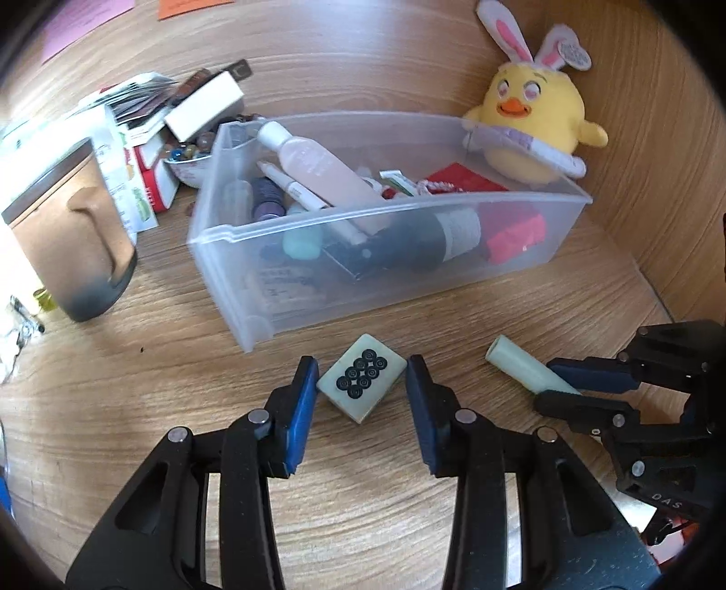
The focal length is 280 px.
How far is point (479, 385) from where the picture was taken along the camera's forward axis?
135 millimetres

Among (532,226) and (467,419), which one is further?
(532,226)

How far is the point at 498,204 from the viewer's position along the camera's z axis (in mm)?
123

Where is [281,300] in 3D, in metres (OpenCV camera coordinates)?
(-0.038, 0.003, 0.124)

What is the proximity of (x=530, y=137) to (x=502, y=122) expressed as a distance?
49 millimetres

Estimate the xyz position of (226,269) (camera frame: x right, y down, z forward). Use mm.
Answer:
(-51, -9, 95)

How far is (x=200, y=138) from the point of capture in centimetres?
18.8

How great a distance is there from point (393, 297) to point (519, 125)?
270 millimetres

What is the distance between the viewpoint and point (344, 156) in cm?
23.4

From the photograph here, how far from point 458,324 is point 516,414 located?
0.215 feet

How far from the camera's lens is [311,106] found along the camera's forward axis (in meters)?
0.28

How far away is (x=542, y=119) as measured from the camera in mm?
223

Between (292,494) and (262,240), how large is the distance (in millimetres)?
106

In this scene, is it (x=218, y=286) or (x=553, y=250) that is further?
(x=553, y=250)

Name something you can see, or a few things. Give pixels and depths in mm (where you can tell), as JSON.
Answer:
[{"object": "clear plastic bin", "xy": [454, 268]}, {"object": "brown mug", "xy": [77, 236]}, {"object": "wooden wall", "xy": [658, 159]}, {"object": "pale green mahjong tile", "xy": [361, 376], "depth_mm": 113}, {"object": "yellow plush chick", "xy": [536, 123], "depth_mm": 229}]

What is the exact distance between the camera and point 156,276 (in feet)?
0.55

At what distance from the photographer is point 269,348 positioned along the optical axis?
5.63 inches

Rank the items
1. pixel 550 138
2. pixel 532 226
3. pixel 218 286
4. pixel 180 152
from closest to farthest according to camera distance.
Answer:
pixel 218 286
pixel 532 226
pixel 180 152
pixel 550 138
